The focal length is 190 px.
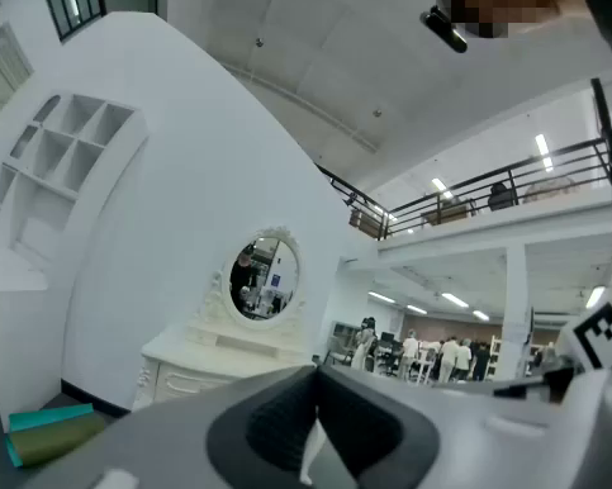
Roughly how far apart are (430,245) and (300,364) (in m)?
2.653

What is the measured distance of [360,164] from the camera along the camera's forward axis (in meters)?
5.108

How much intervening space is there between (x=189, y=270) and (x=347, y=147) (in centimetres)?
504.2

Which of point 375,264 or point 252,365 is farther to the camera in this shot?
point 375,264

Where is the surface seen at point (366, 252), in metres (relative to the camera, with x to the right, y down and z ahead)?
(1.159, 0.142, 3.555)

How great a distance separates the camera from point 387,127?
13.223ft

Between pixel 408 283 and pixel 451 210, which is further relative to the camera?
pixel 408 283

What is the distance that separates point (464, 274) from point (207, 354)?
4.363 meters

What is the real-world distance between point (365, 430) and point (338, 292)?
175.33 inches

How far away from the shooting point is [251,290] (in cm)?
118.5

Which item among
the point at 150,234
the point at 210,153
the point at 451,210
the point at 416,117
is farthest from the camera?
the point at 416,117

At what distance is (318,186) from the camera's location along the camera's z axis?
1.520 meters

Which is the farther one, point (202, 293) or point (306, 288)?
point (306, 288)

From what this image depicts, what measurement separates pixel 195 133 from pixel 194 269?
3.097 feet

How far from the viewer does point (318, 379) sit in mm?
91

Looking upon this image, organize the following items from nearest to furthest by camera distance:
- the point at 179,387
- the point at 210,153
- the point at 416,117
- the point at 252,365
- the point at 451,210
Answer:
the point at 179,387, the point at 252,365, the point at 210,153, the point at 451,210, the point at 416,117

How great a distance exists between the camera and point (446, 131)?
304.8cm

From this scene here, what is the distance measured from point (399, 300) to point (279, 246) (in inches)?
191.84

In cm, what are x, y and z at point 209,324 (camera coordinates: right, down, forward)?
(-56.5, 45.3, 98.0)

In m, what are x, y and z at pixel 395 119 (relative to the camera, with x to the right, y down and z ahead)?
(1.968, -2.864, 3.785)

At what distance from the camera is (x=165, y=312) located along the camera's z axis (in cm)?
90.8

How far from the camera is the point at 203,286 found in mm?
1029

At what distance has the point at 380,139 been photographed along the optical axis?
14.417 ft
